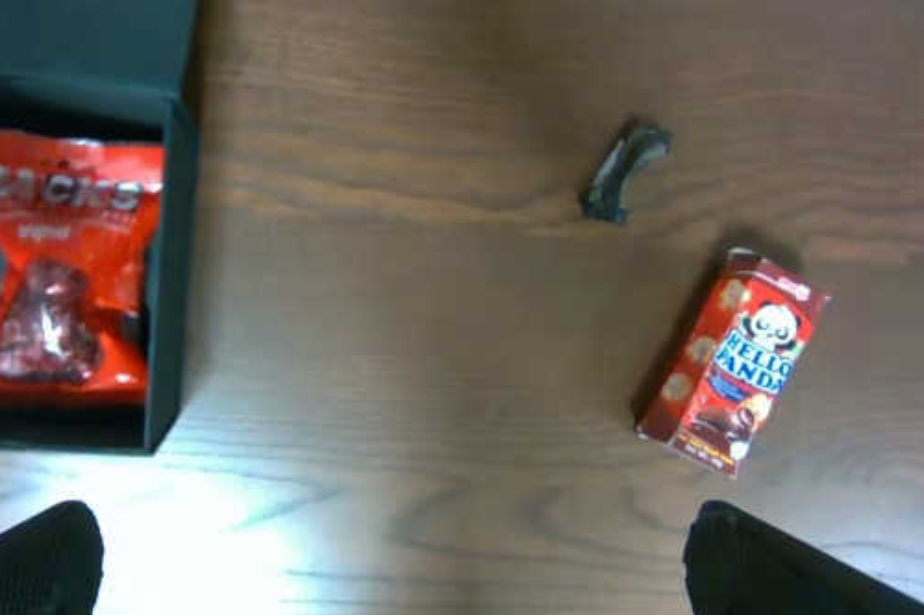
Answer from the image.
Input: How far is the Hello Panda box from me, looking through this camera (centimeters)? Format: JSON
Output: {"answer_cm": 40.3}
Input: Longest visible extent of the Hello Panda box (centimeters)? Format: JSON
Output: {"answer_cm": 14.1}
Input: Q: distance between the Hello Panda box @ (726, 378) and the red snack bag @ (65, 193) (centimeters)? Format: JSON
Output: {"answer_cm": 42.3}
